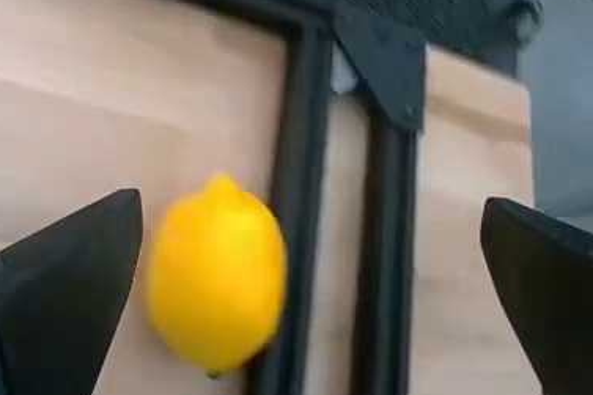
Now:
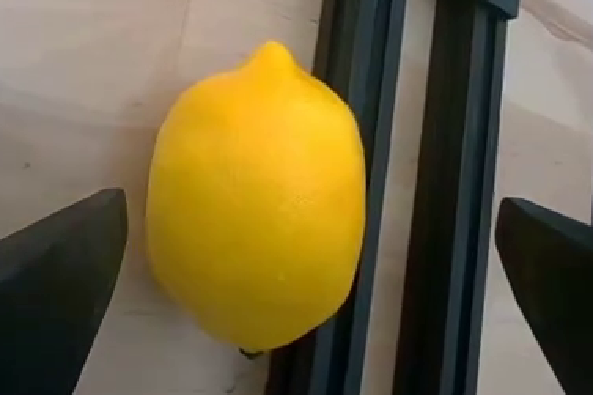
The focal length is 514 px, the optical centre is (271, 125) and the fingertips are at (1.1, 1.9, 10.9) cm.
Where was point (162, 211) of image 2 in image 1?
[154, 282]
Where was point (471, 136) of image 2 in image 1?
[390, 223]
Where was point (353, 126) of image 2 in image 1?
[274, 223]
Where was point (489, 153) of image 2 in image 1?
[406, 235]
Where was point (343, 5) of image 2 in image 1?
[283, 140]
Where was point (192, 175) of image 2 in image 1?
[170, 259]
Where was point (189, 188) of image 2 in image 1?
[169, 266]
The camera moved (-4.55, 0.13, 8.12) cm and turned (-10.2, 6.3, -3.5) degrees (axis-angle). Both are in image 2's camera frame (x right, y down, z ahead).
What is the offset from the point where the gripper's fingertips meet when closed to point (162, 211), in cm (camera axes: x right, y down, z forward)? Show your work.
Same point in image 1: (154, 282)
Lens distortion: small
Corrected for the turn = (154, 282) rotated by (10.2, -6.3, 3.5) degrees = (91, 180)
Parallax in x = 91 - 162 = -71 px
Pixels from centre = 91 - 271 = -180 px
Depth = (focal length × move right - pixels from centre × move ahead) / parallax = (514 × (-4.55) - (-180) × 8.12) / (-71) = (-2338.7 - (-1461.6)) / (-71) = -877.1 / (-71) = 12.4 cm
Right of the camera = (x - centre x) × depth / focal length = (162 - 271) × 12.4 / 514 = -2.6 cm
Down from the camera = (y - centre y) × depth / focal length = (211 - 125) × 12.4 / 514 = 2.1 cm
Offset = (right, down, depth) - fingertips = (-2.6, 2.1, 12.4) - (1.1, 1.9, 10.9) = (-3.7, 0.2, 1.5) cm
Would the fingertips close on that exact spot? maybe
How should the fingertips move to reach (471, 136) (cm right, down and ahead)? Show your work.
Same point in image 1: (390, 223)
Lens distortion: small
Corrected for the turn = (390, 223) rotated by (10.2, -6.3, 3.5) degrees = (327, 134)
Parallax in x = 327 - 471 = -144 px
Pixels from centre = 327 - 271 = 56 px
Depth = (focal length × move right - pixels from centre × move ahead) / parallax = (514 × (-4.55) - 56 × 8.12) / (-144) = (-2338.7 - 454.72) / (-144) = -2793.42 / (-144) = 19.4 cm
Right of the camera = (x - centre x) × depth / focal length = (471 - 271) × 19.4 / 514 = 7.5 cm
Down from the camera = (y - centre y) × depth / focal length = (136 - 125) × 19.4 / 514 = 0.4 cm
Offset = (right, down, depth) - fingertips = (7.5, 0.4, 19.4) - (1.1, 1.9, 10.9) = (6.4, -1.5, 8.5) cm
Would the fingertips close on that exact spot? no
